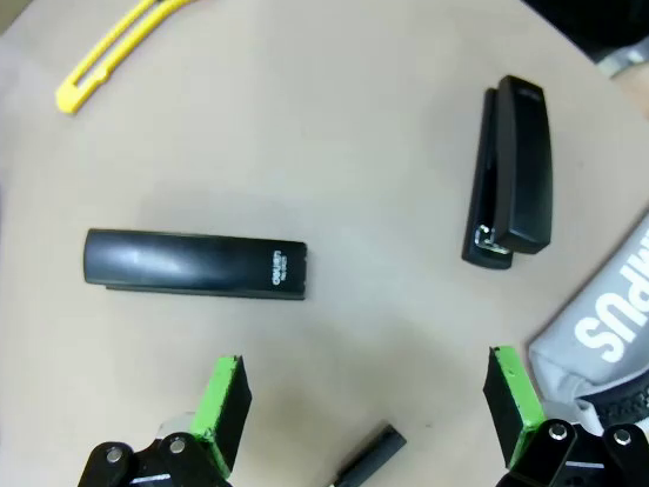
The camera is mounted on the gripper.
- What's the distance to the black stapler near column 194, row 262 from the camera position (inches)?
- In this image, the depth of the black stapler near column 194, row 262 is roughly 7.9 in.
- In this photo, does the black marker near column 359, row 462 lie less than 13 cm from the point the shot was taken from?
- No
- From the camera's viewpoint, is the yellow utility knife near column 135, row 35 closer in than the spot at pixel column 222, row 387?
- No
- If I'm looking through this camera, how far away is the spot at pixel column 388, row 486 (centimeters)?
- The spot at pixel column 388, row 486 sits 23.1 cm from the camera.
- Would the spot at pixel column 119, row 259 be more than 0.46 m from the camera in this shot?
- No
